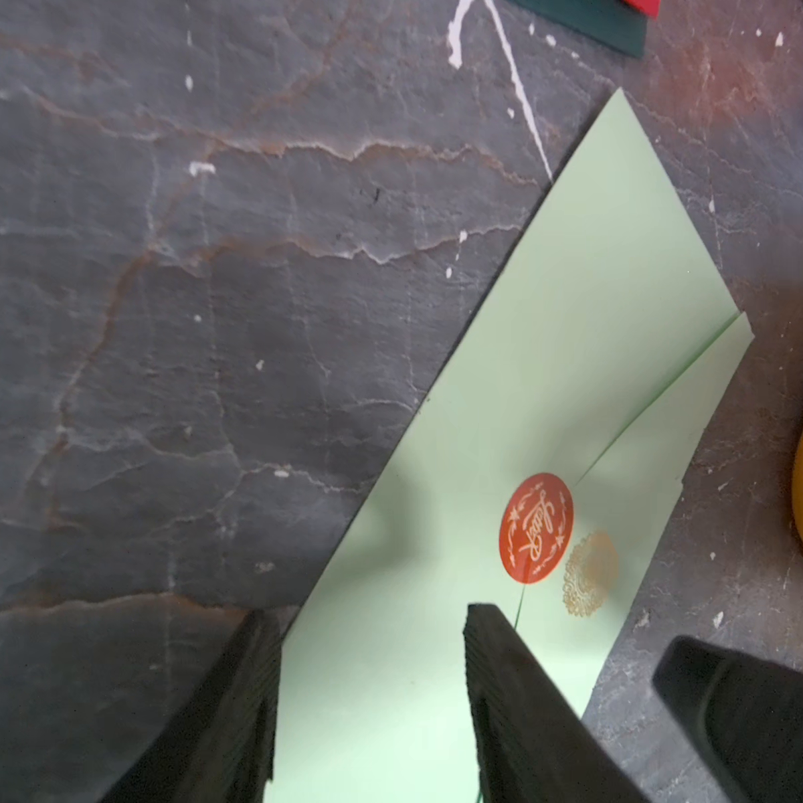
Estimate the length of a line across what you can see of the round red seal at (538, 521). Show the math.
True span: about 3.1 cm
Edges: (517, 581), (555, 476)
Span in the image = sqrt((555 - 517)^2 + (581 - 476)^2) = 112 px
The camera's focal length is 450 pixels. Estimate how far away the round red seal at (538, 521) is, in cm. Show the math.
Distance from the camera = focal length * true span / span in the image = 450 * 3.1 / 112 = 12.5 cm
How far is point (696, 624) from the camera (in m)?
0.176
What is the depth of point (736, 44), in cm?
16.4
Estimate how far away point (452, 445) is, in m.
0.117
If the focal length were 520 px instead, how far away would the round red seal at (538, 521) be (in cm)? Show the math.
Distance from the camera = focal length * true span / span in the image = 520 * 3.1 / 112 = 14.4 cm
